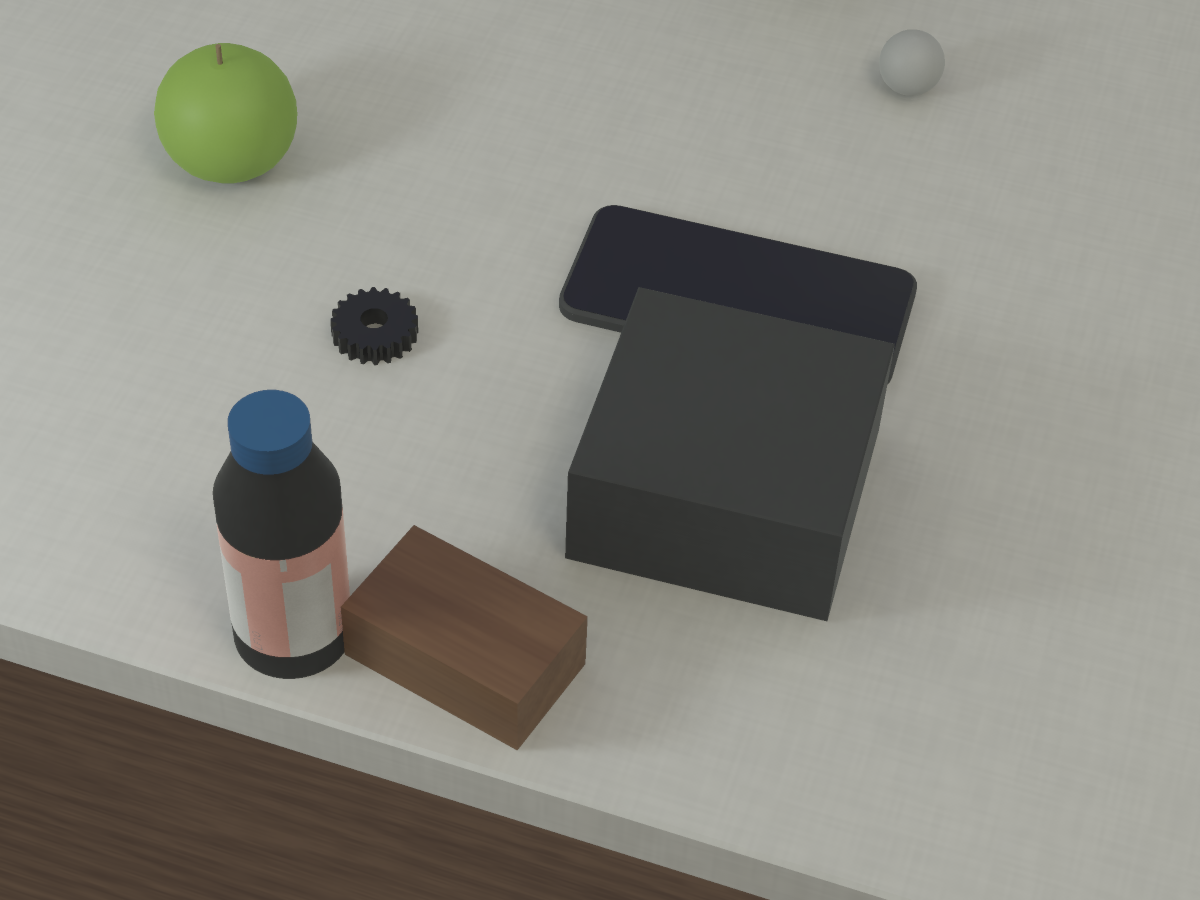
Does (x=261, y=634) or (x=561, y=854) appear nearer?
(x=261, y=634)

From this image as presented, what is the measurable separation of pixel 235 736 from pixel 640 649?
1068mm

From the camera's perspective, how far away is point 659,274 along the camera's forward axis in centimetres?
107.4

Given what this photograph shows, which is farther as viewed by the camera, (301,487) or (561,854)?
(561,854)

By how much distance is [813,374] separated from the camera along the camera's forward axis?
38.16 inches

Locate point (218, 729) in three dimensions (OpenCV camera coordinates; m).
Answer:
(-0.320, 0.235, 1.955)

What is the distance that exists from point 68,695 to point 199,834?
183 mm

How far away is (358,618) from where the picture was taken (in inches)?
35.93

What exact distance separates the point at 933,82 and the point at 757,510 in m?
0.332

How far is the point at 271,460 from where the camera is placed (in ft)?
2.764

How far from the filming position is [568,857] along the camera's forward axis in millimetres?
1886

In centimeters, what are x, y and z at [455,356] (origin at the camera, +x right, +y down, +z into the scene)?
(-6.5, -4.2, 104.8)

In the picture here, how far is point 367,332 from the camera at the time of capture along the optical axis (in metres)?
1.042

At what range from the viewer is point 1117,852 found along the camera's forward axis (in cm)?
89.0

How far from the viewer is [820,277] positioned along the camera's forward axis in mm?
1076

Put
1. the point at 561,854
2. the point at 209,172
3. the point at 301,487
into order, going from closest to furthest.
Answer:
the point at 301,487 < the point at 209,172 < the point at 561,854

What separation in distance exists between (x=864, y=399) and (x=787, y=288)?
0.407 feet

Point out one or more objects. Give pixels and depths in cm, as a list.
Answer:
- phone (730, 276): 107.5 cm
- bottle (281, 539): 86.3 cm
